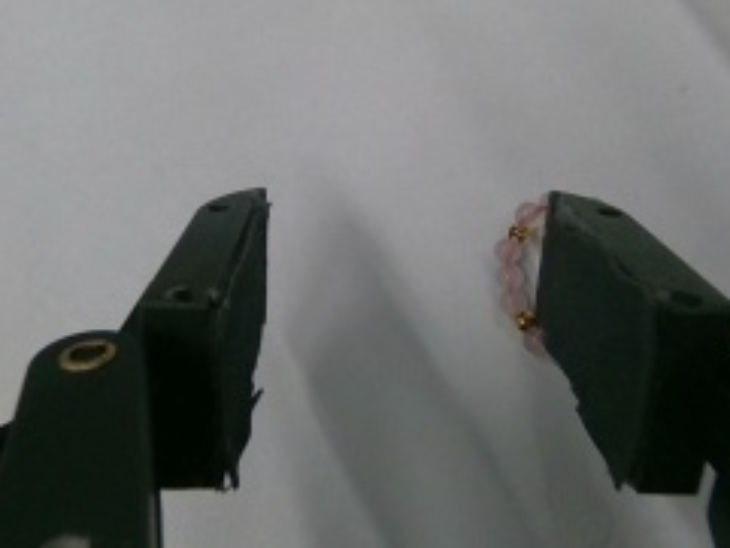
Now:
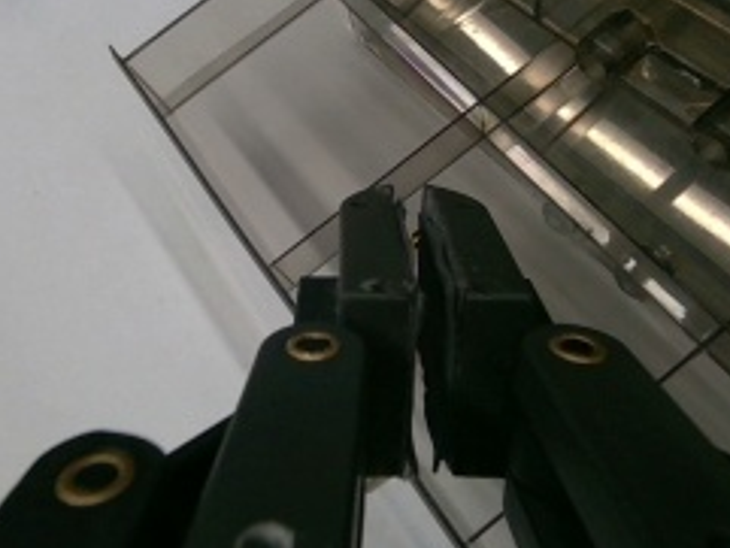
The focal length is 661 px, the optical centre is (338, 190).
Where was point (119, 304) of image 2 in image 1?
[600, 82]
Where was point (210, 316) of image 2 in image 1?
out of view
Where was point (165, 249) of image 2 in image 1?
[684, 11]
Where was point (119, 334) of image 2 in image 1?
[602, 130]
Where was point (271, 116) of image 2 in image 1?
out of view
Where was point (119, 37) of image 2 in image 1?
out of view
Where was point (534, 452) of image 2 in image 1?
on the gripper
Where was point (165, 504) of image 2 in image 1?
on the gripper
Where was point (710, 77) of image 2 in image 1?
out of view
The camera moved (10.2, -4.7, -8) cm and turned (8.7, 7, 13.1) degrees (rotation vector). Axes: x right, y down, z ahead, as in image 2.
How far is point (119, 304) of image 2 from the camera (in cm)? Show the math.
In image 1: (600, 82)
Lens distortion: small
With the camera's turn undone = (600, 82) rotated by (-8.7, -7, -13.1) degrees = (489, 140)
Parallax in x = 489 − 119 = 370 px
Pixels from centre = 489 − 338 = 151 px
Depth = (focal length × move right − pixels from centre × move ahead) ÷ parallax = (661 × 10.2 − 151 × (-8)) ÷ 370 = (6742.2 − (-1208)) ÷ 370 = 7950.2 ÷ 370 = 21.5 cm
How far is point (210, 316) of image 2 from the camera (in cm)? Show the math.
In image 1: out of view, so can't triangulate
Depth by eye ≈ 20.7 cm
